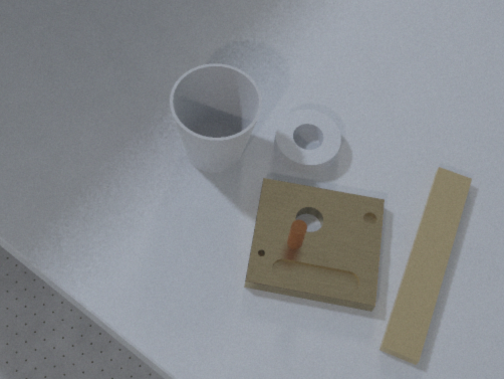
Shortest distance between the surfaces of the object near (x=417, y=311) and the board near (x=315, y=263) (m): 0.017
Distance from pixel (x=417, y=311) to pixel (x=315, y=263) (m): 0.102
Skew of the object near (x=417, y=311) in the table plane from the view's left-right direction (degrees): 69
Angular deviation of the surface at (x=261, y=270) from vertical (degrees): 90
